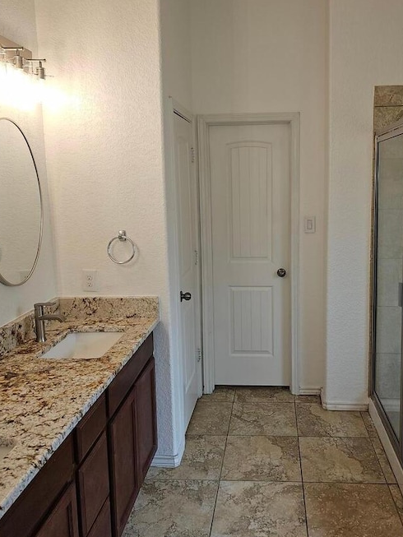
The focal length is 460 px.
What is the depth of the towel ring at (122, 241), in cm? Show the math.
Edges: (110, 260), (132, 239)
Physical size ~ 16.1 cm
Apparent size = sqrt((132 - 110)**2 + (260 - 239)**2) = 30 px
Depth = focal length * physical size / apparent size = 460 * 16.1 / 30 = 246.9 cm
